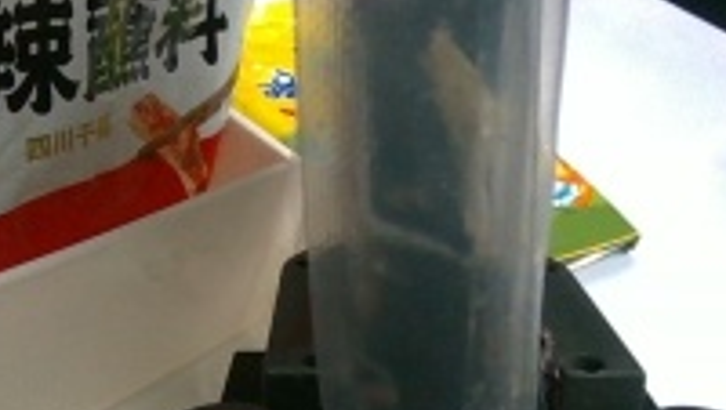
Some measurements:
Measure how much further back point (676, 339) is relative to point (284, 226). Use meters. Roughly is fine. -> 0.07
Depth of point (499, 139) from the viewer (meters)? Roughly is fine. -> 0.06
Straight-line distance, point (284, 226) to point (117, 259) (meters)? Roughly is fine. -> 0.06
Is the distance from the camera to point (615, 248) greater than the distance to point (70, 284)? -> yes
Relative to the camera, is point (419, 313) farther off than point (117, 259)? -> no
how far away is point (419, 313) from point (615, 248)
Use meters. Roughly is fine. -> 0.28
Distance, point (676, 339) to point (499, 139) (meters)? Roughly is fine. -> 0.27
